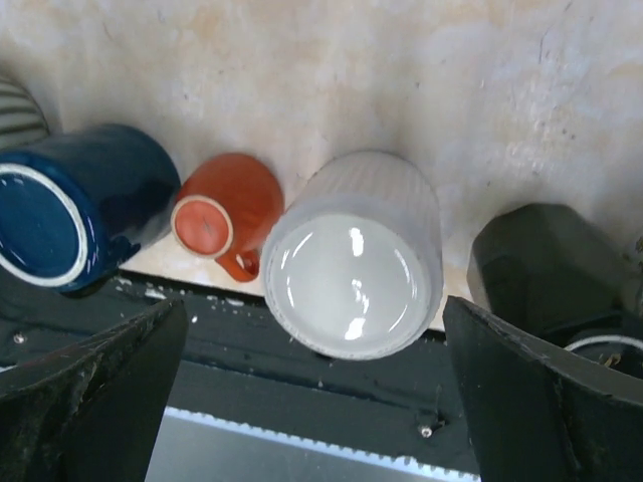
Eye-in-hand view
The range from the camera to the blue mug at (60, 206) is 223 millimeters.
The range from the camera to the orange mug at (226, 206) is 241 millimeters.
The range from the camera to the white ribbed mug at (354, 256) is 187 millimeters.
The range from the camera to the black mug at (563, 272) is 186 millimeters.
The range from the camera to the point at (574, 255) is 194 millimeters.
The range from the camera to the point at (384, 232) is 180 millimeters.
